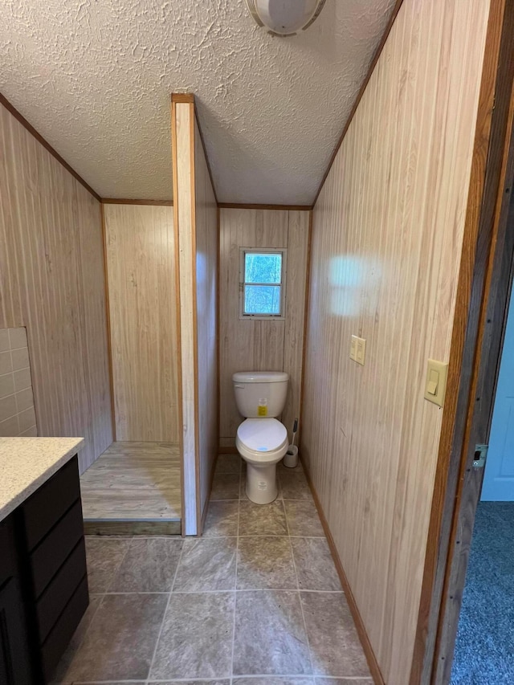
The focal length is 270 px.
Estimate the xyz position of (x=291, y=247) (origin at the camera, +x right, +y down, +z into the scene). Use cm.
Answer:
(30, -83, 236)

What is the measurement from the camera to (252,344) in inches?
96.4

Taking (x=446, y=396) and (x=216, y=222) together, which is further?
(x=216, y=222)

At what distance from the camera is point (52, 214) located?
170cm

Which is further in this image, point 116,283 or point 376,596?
point 116,283

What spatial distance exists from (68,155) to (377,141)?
1.84m

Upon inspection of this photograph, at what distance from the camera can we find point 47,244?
1662 mm

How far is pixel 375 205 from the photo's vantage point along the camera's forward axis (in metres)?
1.09

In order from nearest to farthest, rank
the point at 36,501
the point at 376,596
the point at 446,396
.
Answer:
1. the point at 446,396
2. the point at 36,501
3. the point at 376,596

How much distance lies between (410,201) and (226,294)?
1.71 meters

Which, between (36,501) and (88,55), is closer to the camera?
(36,501)

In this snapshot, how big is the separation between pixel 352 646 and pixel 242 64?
241 cm

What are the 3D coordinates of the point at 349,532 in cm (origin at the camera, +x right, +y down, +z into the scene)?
(44, 90, 128)

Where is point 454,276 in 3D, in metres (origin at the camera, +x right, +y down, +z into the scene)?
(0.49, -0.16, 0.67)

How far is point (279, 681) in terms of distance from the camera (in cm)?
100

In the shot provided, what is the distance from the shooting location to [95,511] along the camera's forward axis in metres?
1.69

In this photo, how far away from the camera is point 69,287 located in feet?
6.15

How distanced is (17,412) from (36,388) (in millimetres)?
173

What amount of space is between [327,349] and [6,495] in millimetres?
1559

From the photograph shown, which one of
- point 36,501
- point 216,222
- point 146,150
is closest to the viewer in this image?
point 36,501

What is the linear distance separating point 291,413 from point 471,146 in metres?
2.22

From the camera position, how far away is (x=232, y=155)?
1692 millimetres

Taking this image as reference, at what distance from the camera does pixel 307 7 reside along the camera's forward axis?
0.87m
